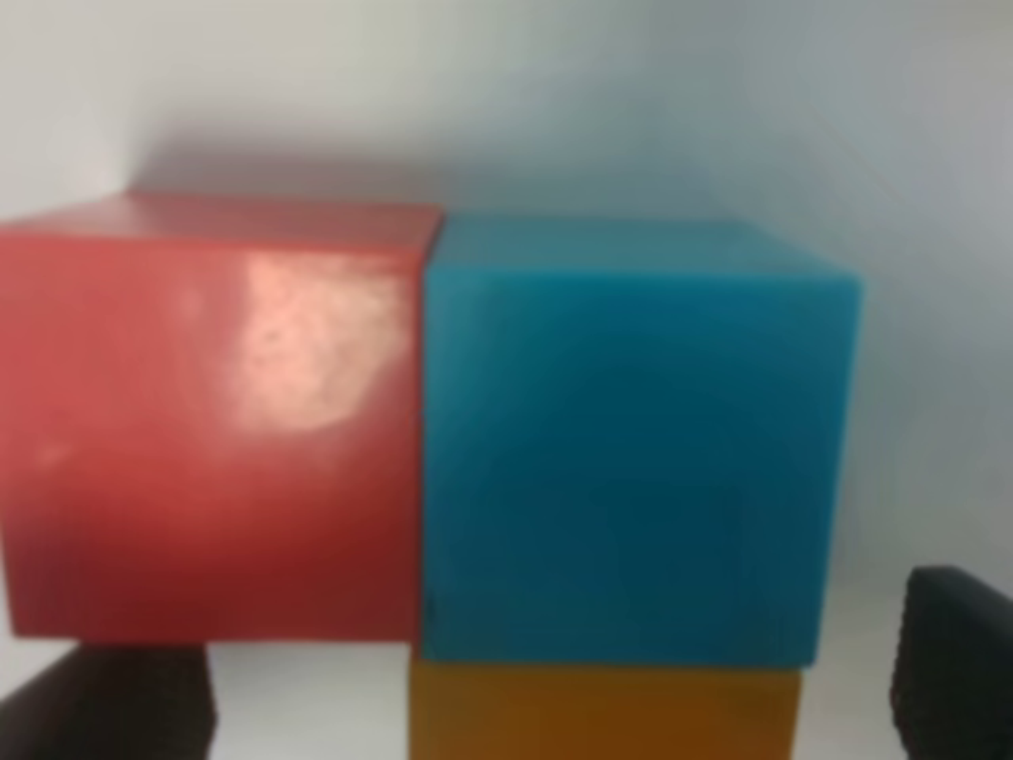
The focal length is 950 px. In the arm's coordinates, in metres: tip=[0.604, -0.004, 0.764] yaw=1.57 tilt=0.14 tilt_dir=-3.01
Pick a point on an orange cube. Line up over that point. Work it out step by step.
Orange cube: pixel (602, 714)
Where the gripper would land: (540, 630)
Gap right in the image ≈ 0.007 m
Gap up in the image ≈ -0.001 m
Image right, in the arm's axes = (cos(yaw), sin(yaw)) = (cos(1.57), sin(1.57)) = (0.001, 1.000)
Image up, in the arm's axes = (-sin(yaw), cos(yaw)) = (-1.000, 0.001)
Move = gap right × image right + gap up × image up = 0.007 × (0.001, 1.000) + (-0.001) × (-1.000, 0.001) = (0.001, 0.007) m
Target = tip + move = (0.604, -0.004) + (0.001, 0.007) = (0.605, 0.003) m
Distance to move = √(0.001² + 0.007²) = 0.007 m
Lined up to begin with (within 0.02 m)? 0.007 < 0.02, so yes
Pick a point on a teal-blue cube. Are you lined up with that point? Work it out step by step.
Teal-blue cube: pixel (626, 445)
Where the gripper would land: (540, 630)
Gap right in the image ≈ 0.008 m
Gap up in the image ≈ 0.031 m
Image right, in the arm's axes = (cos(yaw), sin(yaw)) = (cos(1.57), sin(1.57)) = (0.001, 1.000)
Image up, in the arm's axes = (-sin(yaw), cos(yaw)) = (-1.000, 0.001)
Move = gap right × image right + gap up × image up = 0.008 × (0.001, 1.000) + 0.031 × (-1.000, 0.001) = (-0.031, 0.008) m
Target = tip + move = (0.604, -0.004) + (-0.031, 0.008) = (0.573, 0.004) m
Distance to move = √((-0.031)² + 0.008²) = 0.032 m
Lined up (within 0.02 m)? 0.032 ≥ 0.02, so no
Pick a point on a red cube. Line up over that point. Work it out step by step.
Red cube: pixel (214, 418)
Where the gripper would land: (540, 630)
Gap right in the image ≈ -0.033 m
Gap up in the image ≈ 0.033 m
Image right, in the arm's axes = (cos(yaw), sin(yaw)) = (cos(1.57), sin(1.57)) = (0.001, 1.000)
Image up, in the arm's axes = (-sin(yaw), cos(yaw)) = (-1.000, 0.001)
Move = gap right × image right + gap up × image up = -0.033 × (0.001, 1.000) + 0.033 × (-1.000, 0.001) = (-0.033, -0.033) m
Target = tip + move = (0.604, -0.004) + (-0.033, -0.033) = (0.571, -0.037) m
Distance to move = √((-0.033)² + (-0.033)²) = 0.047 m
Lined up to begin with (within 0.02 m)? 0.047 ≥ 0.02, so no
